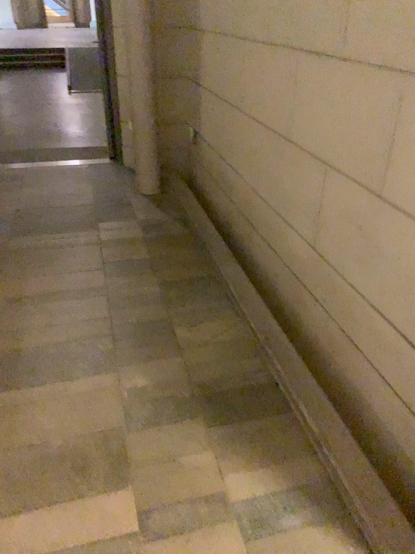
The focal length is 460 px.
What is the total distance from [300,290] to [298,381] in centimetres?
57

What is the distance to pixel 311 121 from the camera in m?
2.00

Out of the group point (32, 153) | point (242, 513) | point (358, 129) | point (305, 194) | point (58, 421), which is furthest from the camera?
point (32, 153)

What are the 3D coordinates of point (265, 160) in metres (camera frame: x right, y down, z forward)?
(0.33, -0.62, 2.57)

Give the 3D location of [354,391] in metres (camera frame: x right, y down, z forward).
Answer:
(0.62, 0.50, 1.92)

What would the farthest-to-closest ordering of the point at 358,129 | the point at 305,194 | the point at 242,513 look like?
the point at 305,194, the point at 358,129, the point at 242,513

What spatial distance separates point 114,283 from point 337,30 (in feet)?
5.62

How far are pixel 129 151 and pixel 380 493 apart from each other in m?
3.70

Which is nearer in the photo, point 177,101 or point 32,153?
point 177,101

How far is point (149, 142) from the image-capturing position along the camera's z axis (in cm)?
381

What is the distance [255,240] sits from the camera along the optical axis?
2.91 meters

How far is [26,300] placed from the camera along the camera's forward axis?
252cm

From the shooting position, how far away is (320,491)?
1546 mm

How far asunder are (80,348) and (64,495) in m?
0.77

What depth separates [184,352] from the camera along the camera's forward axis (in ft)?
7.12

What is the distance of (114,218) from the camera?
350 centimetres

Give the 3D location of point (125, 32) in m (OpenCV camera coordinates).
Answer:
(-0.69, -2.04, 3.93)

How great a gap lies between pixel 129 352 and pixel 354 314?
103 centimetres

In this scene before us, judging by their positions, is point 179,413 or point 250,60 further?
point 250,60

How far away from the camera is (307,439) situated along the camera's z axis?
1729 mm

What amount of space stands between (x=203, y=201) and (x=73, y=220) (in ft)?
3.72

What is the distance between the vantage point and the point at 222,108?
3236 millimetres
